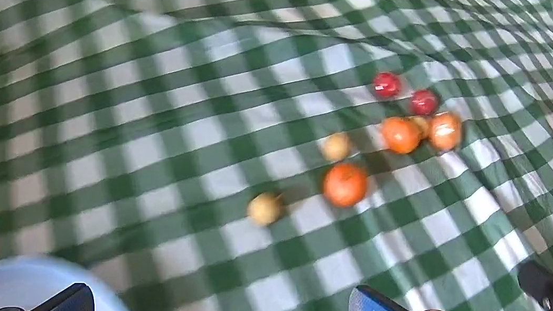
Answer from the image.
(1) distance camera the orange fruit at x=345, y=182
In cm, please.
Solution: The depth is 33.3 cm.
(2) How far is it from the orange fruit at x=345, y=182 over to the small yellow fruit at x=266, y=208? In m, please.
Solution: Close to 0.075 m.
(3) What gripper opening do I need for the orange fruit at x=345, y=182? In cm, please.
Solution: Around 4.0 cm across.
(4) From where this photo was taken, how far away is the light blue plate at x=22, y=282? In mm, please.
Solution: Estimated at 285 mm.
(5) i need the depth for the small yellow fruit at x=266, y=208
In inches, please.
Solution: Estimated at 12.9 in.
